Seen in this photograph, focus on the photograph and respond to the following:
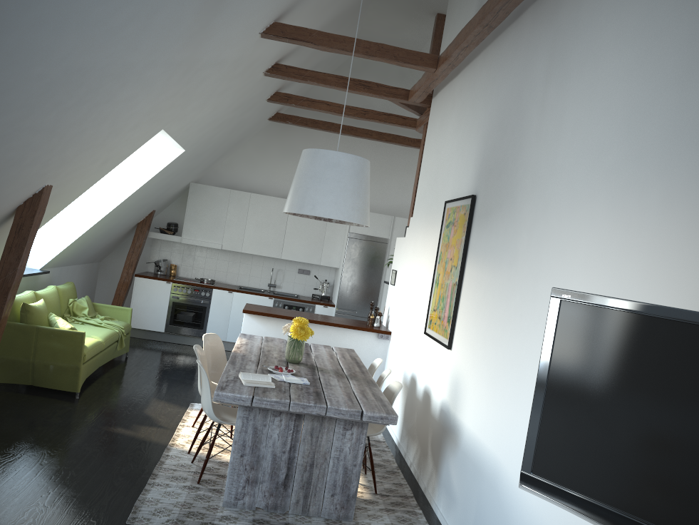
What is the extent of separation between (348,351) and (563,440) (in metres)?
4.29

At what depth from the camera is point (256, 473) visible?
4023 millimetres

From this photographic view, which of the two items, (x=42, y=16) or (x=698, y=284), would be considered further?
(x=42, y=16)

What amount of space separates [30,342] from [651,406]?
5.52 m

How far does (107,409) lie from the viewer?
5.64 m

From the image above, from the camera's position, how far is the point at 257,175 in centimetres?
994

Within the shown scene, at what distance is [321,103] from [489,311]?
16.4 ft

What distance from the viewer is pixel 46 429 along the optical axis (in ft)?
16.1

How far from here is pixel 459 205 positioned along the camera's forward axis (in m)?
5.08

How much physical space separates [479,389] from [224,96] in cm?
419

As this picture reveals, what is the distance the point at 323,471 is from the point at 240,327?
5401 millimetres

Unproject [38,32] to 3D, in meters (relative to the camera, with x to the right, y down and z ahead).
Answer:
(-1.50, -1.11, 3.06)

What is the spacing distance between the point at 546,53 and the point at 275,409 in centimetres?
275

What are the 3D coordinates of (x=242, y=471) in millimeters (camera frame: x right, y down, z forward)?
(-678, 1323, 4010)

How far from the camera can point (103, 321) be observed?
744 centimetres

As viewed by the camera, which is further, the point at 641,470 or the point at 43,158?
the point at 43,158

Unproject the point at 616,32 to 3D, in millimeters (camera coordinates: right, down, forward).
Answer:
(1260, -1083, 2973)

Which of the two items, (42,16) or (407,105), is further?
(407,105)

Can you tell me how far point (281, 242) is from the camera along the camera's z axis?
31.4ft

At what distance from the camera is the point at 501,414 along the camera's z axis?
360cm

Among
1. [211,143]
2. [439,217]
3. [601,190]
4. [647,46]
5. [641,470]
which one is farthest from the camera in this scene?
[211,143]

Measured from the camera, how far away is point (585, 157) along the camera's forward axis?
3.09 metres

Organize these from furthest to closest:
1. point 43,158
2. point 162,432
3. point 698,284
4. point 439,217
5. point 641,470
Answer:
point 439,217
point 162,432
point 43,158
point 698,284
point 641,470
